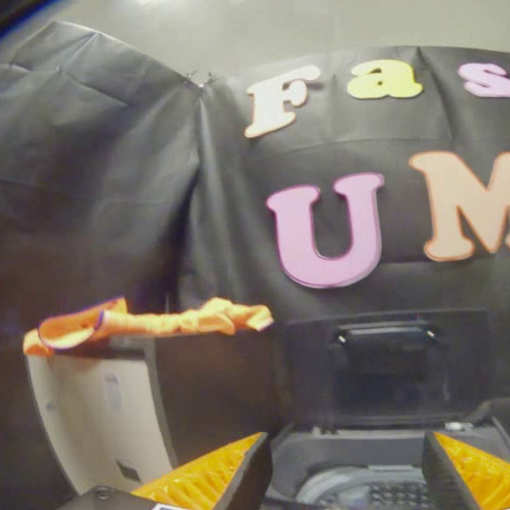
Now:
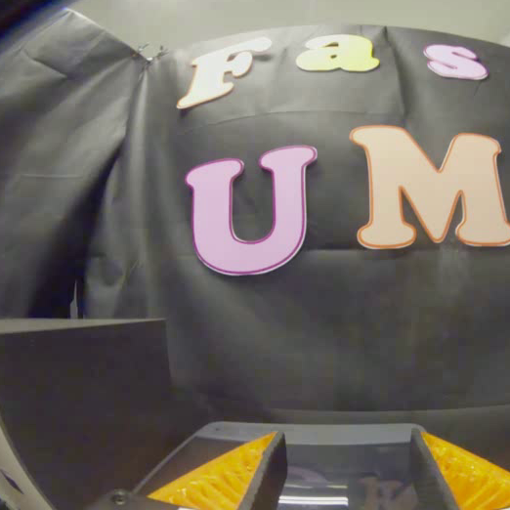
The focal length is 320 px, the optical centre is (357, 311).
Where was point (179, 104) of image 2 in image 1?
[246, 132]
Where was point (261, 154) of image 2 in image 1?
[334, 181]
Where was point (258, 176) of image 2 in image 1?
[333, 200]
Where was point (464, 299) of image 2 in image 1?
out of view
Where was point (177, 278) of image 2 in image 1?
[266, 292]
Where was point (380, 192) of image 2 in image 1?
[440, 212]
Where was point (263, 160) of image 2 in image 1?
[336, 186]
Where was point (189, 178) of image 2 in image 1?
[269, 202]
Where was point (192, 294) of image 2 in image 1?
[281, 305]
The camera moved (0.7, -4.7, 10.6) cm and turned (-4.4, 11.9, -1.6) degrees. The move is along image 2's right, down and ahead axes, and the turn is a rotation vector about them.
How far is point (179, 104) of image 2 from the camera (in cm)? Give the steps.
In image 1: (246, 132)
Lens distortion: too large to triangulate
Depth by eye ≈ 55.1 cm
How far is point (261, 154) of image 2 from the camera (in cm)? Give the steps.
In image 1: (334, 181)
Lens distortion: too large to triangulate
Depth by eye ≈ 58.9 cm
